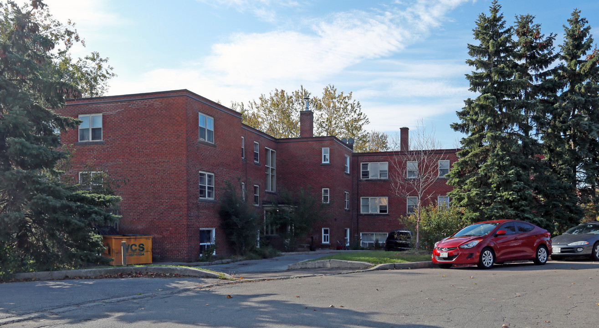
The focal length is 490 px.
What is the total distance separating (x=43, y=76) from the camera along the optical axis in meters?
16.6

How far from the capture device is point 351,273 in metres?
14.8

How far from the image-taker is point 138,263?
66.2 ft

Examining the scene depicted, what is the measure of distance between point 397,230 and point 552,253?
11.6 m

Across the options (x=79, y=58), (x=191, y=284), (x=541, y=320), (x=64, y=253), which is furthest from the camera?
(x=79, y=58)

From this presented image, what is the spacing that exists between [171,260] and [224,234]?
3.62m

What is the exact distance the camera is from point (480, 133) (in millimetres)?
25578

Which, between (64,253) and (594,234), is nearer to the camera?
(64,253)

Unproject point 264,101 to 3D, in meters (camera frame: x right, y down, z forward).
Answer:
(-3.76, -6.72, 52.59)

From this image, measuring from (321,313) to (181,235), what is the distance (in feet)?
47.9

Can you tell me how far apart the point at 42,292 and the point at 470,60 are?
22938mm

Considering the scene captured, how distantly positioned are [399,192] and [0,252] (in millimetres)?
29228

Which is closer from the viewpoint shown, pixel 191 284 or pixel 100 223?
pixel 191 284

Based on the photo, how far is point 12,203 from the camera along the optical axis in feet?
48.4

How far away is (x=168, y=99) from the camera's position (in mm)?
22250

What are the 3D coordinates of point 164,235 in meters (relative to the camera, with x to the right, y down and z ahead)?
(-5.96, 3.17, 21.67)

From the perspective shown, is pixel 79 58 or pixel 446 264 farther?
pixel 79 58

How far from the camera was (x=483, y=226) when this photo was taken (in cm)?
1666

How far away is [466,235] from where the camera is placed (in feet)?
53.5

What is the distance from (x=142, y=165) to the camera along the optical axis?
22.4 m

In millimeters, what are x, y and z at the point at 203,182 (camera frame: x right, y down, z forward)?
(-4551, 899, 23312)

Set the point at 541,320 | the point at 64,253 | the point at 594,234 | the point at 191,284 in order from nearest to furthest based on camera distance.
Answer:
the point at 541,320 → the point at 191,284 → the point at 64,253 → the point at 594,234

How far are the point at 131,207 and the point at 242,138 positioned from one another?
8876mm
